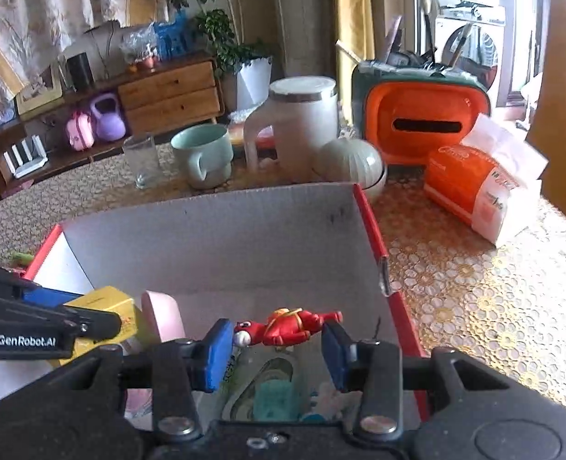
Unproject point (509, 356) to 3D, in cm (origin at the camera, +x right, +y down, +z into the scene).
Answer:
(19.6, 10.6, 23.4)

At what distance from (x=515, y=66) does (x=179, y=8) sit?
2165 mm

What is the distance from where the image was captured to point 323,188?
26.6 cm

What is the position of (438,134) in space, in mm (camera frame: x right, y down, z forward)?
(208, -131, 417)

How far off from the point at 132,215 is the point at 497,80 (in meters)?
2.319

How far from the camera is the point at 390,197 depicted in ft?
1.401

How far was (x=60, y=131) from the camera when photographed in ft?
5.623

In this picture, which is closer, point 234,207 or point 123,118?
point 234,207

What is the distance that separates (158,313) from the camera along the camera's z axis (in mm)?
243

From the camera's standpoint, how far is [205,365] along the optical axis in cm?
9.2

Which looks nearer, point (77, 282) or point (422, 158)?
point (77, 282)

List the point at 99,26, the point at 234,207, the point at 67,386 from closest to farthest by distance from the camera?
the point at 67,386 → the point at 234,207 → the point at 99,26

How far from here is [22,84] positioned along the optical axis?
143.6cm

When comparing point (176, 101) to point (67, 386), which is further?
point (176, 101)

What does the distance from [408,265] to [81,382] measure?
32.0 centimetres

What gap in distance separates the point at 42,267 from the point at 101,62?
194.5 cm

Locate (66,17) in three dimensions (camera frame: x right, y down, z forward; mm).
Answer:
(-1164, -1173, 1321)

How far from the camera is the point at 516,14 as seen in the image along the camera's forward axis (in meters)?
1.525

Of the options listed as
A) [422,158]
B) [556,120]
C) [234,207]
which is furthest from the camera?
[556,120]

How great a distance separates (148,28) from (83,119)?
0.601 m

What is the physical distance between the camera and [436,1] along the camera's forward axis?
134.0 cm

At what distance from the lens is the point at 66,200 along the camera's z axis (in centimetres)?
53.5

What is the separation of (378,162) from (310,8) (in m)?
1.496
